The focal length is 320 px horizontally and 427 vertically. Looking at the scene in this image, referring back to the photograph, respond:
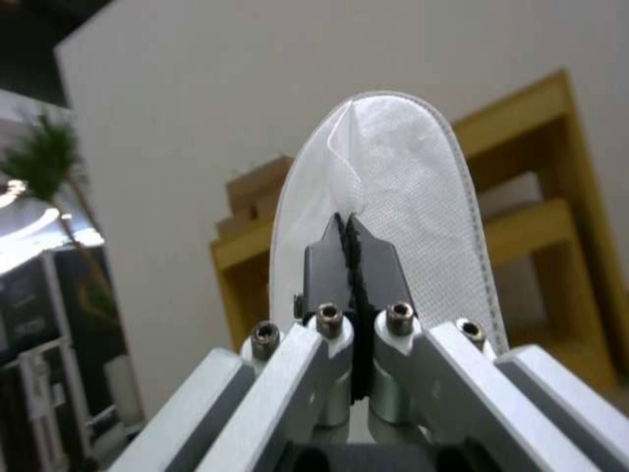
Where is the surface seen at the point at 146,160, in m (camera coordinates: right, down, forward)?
(-1.093, -0.363, 2.055)

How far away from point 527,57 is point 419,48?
0.474 metres

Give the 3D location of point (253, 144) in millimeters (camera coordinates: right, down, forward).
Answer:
(-357, -394, 1838)

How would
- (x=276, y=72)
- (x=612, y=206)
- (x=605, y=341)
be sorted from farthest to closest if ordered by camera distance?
(x=276, y=72) → (x=612, y=206) → (x=605, y=341)

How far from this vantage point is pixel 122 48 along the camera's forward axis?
2.055 m

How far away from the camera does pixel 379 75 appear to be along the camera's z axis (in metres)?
1.628

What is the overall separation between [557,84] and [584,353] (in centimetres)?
68.0

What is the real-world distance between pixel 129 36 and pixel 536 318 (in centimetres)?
259.6

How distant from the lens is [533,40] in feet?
4.711

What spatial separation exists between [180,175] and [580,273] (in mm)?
1990

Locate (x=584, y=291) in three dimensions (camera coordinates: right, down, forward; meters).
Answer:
(0.890, 0.138, 1.061)

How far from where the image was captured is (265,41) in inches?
69.95

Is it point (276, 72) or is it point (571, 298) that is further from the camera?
point (276, 72)

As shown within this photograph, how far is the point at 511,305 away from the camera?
149.9 centimetres

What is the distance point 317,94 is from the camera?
1717mm

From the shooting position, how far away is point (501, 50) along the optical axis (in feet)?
4.833

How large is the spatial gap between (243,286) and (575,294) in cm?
127.6

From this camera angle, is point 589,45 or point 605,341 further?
point 589,45

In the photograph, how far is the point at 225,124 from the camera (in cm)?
188.1

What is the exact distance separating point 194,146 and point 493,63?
1642mm

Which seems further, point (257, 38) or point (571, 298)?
point (257, 38)

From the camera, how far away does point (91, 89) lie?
7.053 ft

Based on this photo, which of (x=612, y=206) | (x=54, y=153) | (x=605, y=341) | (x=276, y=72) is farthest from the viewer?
(x=54, y=153)
